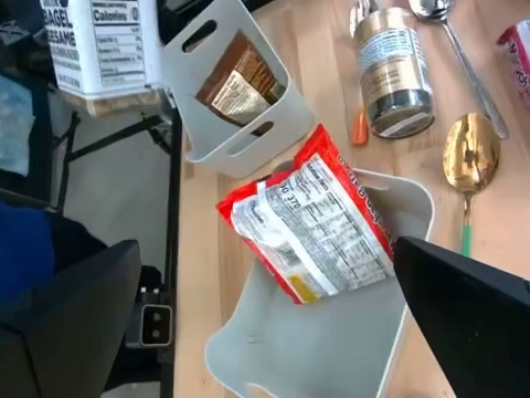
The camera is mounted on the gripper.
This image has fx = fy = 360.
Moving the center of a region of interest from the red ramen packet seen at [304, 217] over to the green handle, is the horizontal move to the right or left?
Right

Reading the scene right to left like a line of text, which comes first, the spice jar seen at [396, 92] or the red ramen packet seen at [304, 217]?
The spice jar

